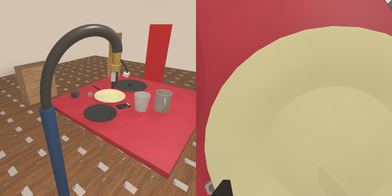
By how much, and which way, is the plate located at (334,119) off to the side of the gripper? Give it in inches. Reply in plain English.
0.2 inches right to line up with the plate located at (334,119).
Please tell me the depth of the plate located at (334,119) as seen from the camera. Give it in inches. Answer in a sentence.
The depth is 6.7 inches.
